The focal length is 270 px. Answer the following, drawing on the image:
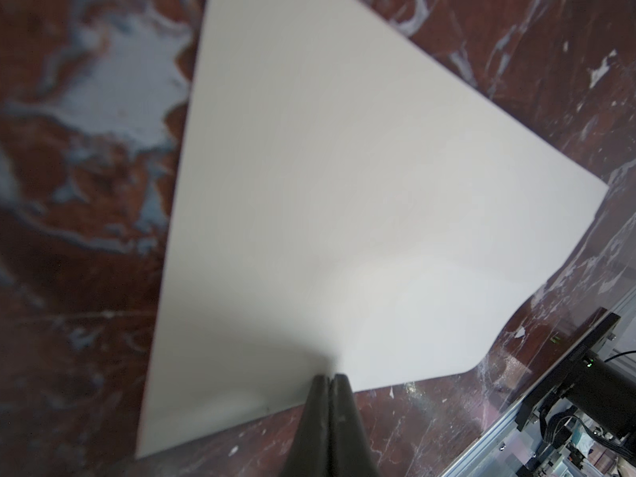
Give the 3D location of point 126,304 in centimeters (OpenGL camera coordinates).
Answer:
(-3.8, -1.2, -5.5)

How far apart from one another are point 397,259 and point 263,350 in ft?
0.16

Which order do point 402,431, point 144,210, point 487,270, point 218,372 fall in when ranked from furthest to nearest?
point 402,431
point 487,270
point 218,372
point 144,210

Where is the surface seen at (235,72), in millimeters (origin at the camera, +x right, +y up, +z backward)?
(-14, 27, -47)

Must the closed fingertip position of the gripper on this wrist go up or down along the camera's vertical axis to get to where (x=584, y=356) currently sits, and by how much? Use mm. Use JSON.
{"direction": "down", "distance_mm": 88}

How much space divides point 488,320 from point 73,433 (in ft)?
0.57

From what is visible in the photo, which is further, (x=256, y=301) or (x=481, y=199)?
(x=481, y=199)

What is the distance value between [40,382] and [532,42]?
14.5 cm

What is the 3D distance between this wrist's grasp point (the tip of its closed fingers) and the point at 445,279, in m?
0.06

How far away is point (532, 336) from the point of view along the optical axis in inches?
8.34

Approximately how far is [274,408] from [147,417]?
37mm

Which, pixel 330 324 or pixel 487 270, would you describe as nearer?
pixel 330 324

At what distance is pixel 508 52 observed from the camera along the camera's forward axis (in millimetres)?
74

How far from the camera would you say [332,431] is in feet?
0.23

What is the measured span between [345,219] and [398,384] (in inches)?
3.82

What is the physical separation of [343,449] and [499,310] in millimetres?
132

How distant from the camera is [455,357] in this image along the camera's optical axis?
0.15 meters

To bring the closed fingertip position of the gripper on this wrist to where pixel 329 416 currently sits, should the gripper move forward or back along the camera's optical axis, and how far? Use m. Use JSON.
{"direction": "back", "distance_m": 0.021}

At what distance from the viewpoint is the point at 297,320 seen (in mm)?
78

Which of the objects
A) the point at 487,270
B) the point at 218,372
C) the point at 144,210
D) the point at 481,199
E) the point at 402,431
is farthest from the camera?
the point at 402,431

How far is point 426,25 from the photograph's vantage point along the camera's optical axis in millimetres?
60

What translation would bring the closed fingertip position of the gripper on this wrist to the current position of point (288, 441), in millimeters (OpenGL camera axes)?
(-16, -23, -8)

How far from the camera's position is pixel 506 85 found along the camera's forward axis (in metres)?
0.08

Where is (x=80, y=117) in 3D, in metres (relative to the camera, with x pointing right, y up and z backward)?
(-0.035, 0.017, -0.041)

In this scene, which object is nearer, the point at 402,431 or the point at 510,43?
the point at 510,43

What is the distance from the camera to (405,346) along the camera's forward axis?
0.376ft

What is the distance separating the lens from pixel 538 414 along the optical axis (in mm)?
316
